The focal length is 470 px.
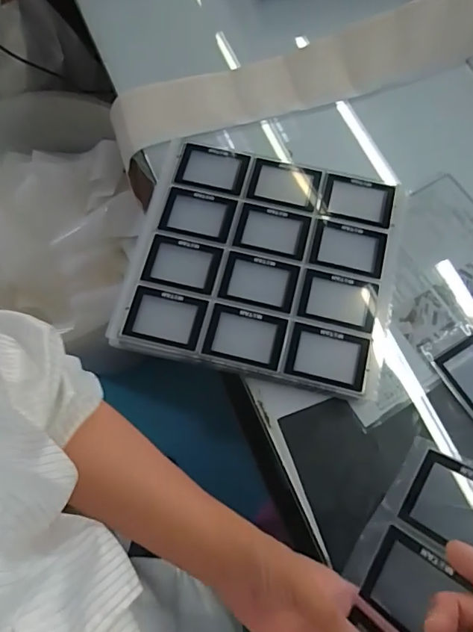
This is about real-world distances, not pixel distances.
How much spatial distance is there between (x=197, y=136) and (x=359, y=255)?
28.8 cm

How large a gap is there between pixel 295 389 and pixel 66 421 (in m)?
0.280

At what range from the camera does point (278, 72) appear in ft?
2.254

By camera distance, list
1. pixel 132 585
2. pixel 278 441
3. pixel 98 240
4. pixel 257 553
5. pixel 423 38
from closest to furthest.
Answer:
pixel 132 585
pixel 257 553
pixel 278 441
pixel 423 38
pixel 98 240

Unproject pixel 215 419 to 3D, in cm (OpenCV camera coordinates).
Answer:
(-5.7, 28.6, 129.6)

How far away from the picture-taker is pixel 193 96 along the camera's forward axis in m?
0.746

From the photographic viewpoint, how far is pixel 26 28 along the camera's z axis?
37.35 inches

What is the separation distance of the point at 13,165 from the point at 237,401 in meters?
0.793

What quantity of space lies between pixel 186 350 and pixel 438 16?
0.584 m

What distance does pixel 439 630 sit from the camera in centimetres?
23.5

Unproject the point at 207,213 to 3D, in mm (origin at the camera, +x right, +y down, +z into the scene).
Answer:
(-35, -125, 572)

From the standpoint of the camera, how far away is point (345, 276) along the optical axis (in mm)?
549

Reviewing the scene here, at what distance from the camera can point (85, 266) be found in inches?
37.98

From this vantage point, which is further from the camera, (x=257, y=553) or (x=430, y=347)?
(x=430, y=347)

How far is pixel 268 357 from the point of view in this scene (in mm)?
514

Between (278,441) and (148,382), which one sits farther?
(148,382)

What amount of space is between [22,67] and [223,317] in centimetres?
71.8

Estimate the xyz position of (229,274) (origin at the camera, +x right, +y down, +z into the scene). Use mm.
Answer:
(-8, -49, 550)

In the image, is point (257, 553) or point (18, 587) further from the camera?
point (257, 553)

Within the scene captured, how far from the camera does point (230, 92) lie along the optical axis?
0.730 m

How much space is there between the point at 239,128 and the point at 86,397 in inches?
17.86

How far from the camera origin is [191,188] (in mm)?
585

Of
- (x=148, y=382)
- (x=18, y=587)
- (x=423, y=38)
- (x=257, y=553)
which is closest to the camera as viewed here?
(x=18, y=587)
